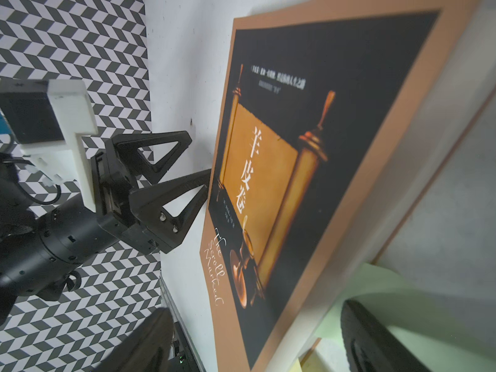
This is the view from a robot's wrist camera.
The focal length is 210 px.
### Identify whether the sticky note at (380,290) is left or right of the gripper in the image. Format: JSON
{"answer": "right"}

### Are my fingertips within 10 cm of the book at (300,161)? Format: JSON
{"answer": true}

